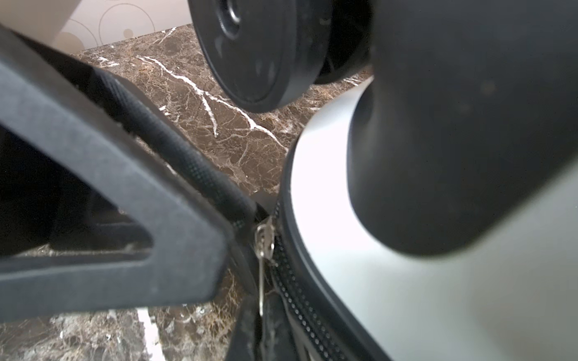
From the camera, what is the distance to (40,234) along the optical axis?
0.094m

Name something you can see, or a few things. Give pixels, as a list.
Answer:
- slider (263,232)
- black wheel (251,5)

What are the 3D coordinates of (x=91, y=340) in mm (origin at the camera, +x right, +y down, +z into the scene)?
(-131, 98, 181)

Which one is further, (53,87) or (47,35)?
(47,35)

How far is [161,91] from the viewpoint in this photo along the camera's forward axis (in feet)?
1.158

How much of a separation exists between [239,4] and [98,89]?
0.216ft

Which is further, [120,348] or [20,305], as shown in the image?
[120,348]

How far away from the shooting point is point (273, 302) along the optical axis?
0.295 feet

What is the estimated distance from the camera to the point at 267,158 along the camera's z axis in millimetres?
294

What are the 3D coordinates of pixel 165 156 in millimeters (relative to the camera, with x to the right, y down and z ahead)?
(-46, -8, 99)

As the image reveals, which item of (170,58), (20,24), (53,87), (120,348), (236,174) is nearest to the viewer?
(53,87)

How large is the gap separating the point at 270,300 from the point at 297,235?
0.077 ft

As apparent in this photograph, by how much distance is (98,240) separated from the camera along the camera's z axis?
0.098 m

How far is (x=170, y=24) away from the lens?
537mm

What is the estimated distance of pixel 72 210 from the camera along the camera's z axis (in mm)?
99

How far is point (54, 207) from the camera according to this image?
98 millimetres

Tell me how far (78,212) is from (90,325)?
131 millimetres

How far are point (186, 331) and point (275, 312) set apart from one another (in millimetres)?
137
